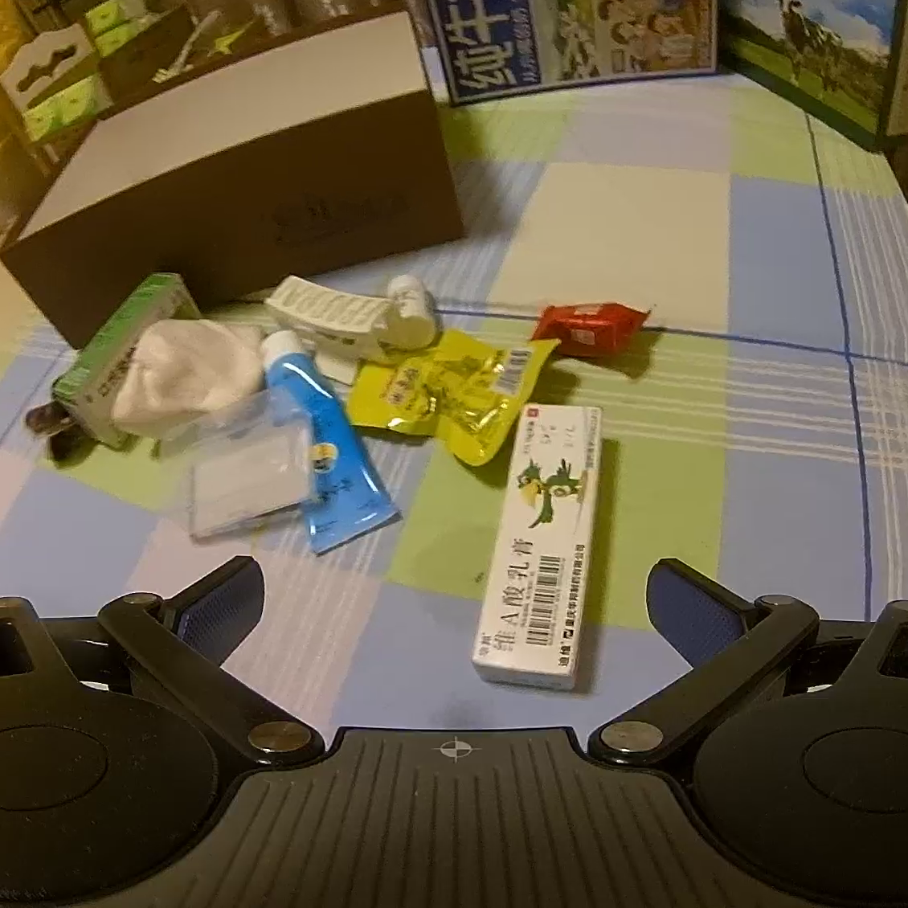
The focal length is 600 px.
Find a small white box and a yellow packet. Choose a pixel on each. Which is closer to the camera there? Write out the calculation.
Small white box: pixel (529, 623), depth ≈ 22.0 cm
Yellow packet: pixel (463, 390), depth ≈ 30.7 cm
Comparison: 22.0 < 30.7
Answer: small white box
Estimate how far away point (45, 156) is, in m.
1.179
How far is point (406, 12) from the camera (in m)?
0.462
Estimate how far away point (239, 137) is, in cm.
54.2
